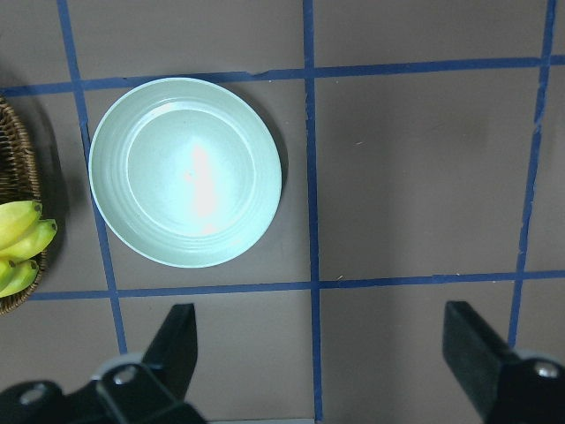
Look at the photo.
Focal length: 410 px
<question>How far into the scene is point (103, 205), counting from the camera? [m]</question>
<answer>0.432</answer>
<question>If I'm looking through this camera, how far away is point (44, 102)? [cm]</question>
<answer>42.8</answer>
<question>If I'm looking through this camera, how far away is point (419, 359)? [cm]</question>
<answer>51.4</answer>
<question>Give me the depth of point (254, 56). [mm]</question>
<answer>416</answer>
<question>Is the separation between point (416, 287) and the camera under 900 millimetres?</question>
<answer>Yes.</answer>
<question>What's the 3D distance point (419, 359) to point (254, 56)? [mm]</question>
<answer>406</answer>
